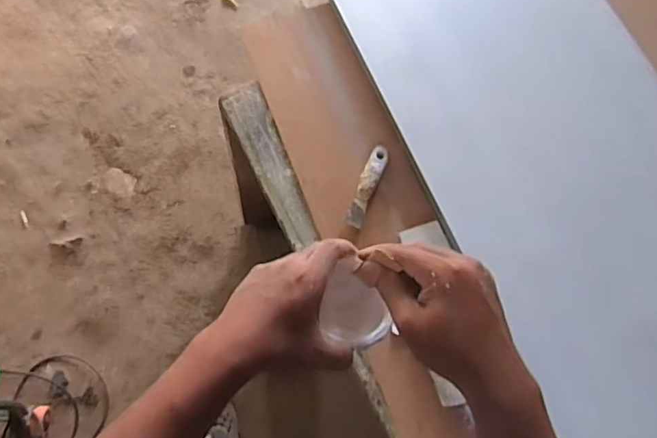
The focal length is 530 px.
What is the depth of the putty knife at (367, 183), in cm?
87.8
